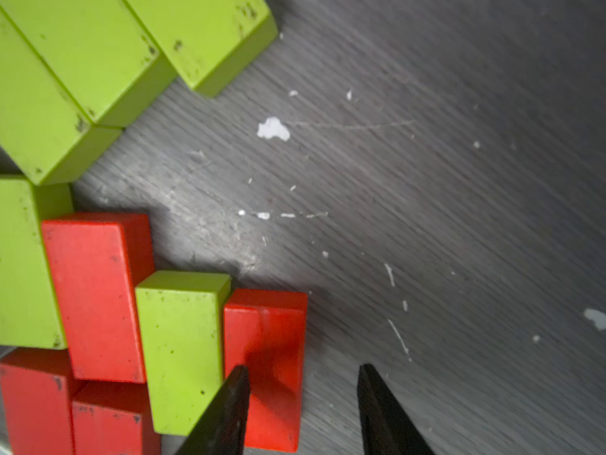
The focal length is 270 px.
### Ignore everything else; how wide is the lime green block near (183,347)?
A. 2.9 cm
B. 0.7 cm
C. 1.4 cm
A

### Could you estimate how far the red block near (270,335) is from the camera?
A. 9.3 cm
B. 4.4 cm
A

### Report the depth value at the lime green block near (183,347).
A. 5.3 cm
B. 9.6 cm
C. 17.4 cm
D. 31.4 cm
B

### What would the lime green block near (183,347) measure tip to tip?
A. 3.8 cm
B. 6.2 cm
B

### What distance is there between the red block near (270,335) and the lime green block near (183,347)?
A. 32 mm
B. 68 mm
A

